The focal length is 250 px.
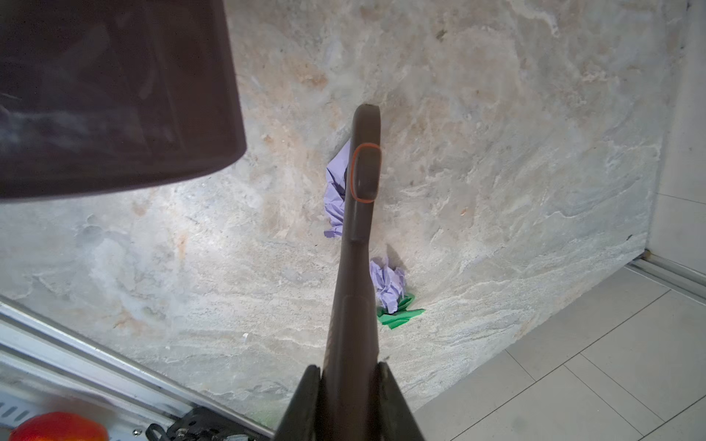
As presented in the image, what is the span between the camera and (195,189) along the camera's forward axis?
0.715 ft

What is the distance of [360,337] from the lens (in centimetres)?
9.1

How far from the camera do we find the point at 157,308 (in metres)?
0.256

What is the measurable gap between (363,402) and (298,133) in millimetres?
203

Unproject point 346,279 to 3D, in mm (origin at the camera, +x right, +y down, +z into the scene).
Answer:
(3, 18, 114)

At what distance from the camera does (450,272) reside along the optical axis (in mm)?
352

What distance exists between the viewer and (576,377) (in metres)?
0.462

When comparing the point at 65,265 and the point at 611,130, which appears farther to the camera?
the point at 611,130

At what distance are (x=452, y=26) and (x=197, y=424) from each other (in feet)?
1.666

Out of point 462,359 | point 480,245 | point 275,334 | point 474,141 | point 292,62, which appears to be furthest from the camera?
point 462,359

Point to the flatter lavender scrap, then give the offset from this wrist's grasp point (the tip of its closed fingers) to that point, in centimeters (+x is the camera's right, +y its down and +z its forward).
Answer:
(335, 191), offset (-0.4, -9.4, 15.4)

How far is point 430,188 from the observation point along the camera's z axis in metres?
0.283

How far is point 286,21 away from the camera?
0.609 ft

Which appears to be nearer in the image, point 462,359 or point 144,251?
point 144,251

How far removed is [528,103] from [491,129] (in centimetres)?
4.8

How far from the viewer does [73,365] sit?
254mm

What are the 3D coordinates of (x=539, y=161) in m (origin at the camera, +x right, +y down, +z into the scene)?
(0.249, -0.090, 0.308)

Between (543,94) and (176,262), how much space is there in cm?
41.7

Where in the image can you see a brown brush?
(360, 229)
